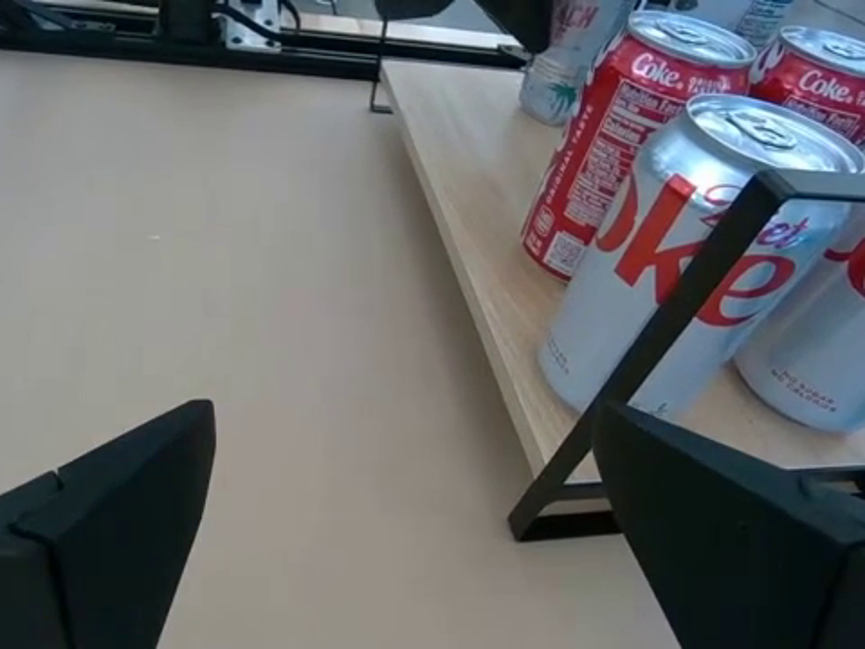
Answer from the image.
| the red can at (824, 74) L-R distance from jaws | right 7.6 in |
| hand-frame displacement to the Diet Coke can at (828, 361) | right 7.3 in, down 1.6 in, forward 4.9 in |
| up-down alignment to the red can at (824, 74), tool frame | up 2.8 in |
